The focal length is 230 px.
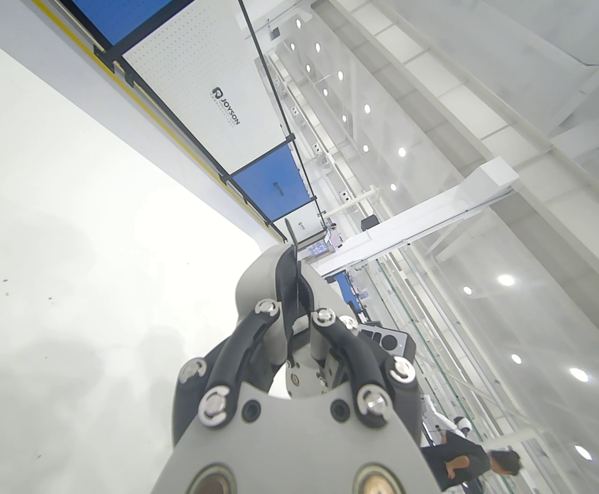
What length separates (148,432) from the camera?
0.22m

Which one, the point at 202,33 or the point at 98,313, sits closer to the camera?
the point at 98,313

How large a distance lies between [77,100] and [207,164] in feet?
4.60

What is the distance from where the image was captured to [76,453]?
15.5cm

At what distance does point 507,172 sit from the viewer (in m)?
3.81

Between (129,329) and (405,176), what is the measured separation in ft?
23.93

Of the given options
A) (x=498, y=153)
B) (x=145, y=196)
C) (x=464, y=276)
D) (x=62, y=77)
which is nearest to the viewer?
(x=145, y=196)

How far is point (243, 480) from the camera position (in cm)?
5.7

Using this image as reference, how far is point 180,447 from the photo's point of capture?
65mm

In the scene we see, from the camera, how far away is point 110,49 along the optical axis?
144.3 centimetres

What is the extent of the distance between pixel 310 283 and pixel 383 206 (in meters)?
7.41

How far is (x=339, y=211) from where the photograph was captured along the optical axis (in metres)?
6.75

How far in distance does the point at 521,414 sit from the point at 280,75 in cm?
1162.0

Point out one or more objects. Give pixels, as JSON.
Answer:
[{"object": "thin black zip tie", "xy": [290, 235]}]

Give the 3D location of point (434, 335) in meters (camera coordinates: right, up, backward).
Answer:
(4.124, -2.197, -6.177)

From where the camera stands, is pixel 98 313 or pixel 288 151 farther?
pixel 288 151

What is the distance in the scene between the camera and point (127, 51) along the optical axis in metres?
1.51

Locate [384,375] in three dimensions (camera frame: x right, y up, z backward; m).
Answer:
(0.035, -0.045, -0.083)
